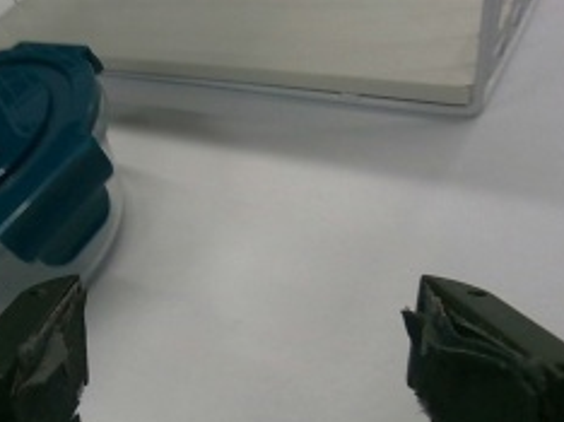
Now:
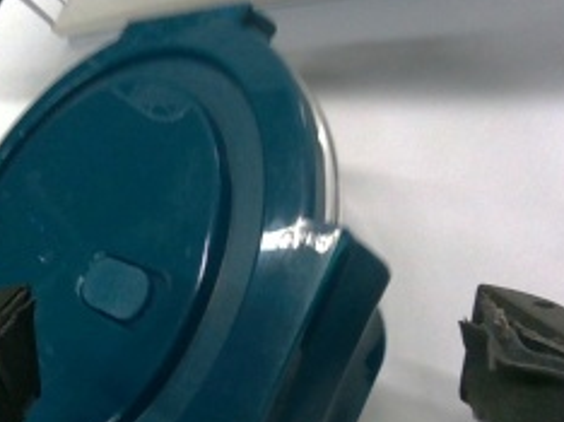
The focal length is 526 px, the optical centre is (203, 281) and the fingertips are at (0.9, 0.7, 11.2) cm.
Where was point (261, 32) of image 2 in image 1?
[92, 66]
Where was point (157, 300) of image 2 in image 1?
out of view
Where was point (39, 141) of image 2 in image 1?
out of view
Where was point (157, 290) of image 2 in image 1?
out of view
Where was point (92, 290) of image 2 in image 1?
out of view
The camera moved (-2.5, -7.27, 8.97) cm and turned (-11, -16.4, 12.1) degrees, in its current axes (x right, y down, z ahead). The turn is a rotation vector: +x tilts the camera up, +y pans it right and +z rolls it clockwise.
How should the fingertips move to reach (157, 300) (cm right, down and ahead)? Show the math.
Match in image 1: out of view, so can't triangulate
Estimated depth ≈ 10.5 cm
Right of the camera = (x − centre x) × depth / focal length = (157 − 203) × 10.5 / 526 = -0.9 cm
Down from the camera = (y − centre y) × depth / focal length = (300 − 281) × 10.5 / 526 = 0.4 cm
From the fingertips = (right, down, depth) − fingertips = (-0.9, 0.4, 10.5) − (0.9, 0.7, 11.2) = (-1.8, -0.3, -0.7) cm
Between the fingers? yes
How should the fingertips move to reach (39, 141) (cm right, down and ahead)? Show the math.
Match in image 1: out of view, so can't triangulate
Estimated depth ≈ 16.2 cm
Right of the camera = (x − centre x) × depth / focal length = (39 − 203) × 16.2 / 526 = -5.1 cm
Down from the camera = (y − centre y) × depth / focal length = (141 − 281) × 16.2 / 526 = -4.3 cm
From the fingertips = (right, down, depth) − fingertips = (-5.1, -4.3, 16.2) − (0.9, 0.7, 11.2) = (-6.0, -5.0, 5.0) cm
Between the fingers? no
